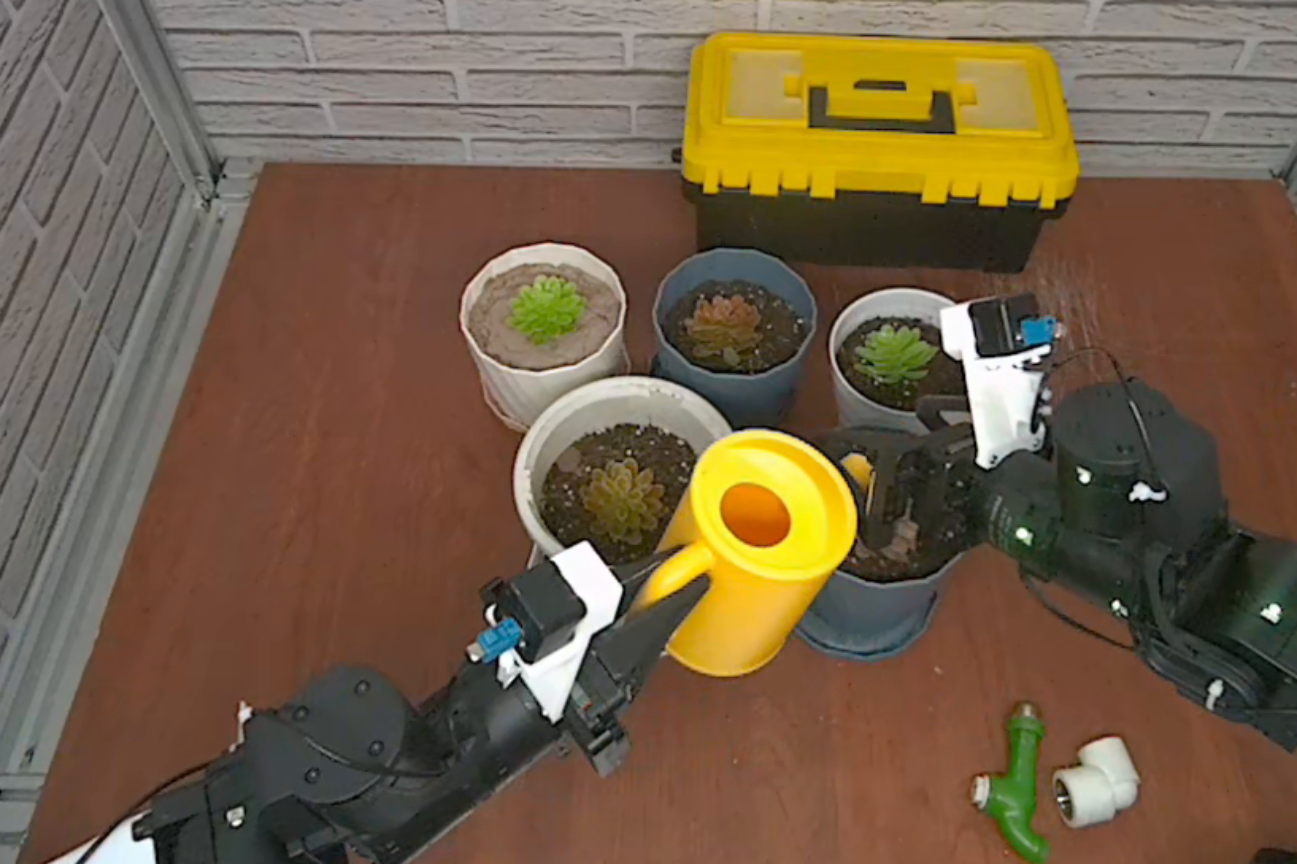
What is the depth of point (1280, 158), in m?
1.258
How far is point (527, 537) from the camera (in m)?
0.813
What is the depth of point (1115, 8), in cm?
111.1
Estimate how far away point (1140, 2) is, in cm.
110.7
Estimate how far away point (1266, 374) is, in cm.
108.3
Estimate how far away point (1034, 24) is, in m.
1.123
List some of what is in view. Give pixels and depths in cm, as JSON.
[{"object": "cream faceted pot clay soil", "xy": [540, 320], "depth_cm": 95.2}, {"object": "yellow black toolbox", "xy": [862, 151], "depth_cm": 101.9}, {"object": "reddish succulent back blue pot", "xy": [723, 326], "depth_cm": 96.6}, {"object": "green succulent small white pot", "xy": [892, 354], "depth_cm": 95.1}, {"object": "bright green succulent cream pot", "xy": [548, 308], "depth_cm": 95.6}]
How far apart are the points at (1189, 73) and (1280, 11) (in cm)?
9.8
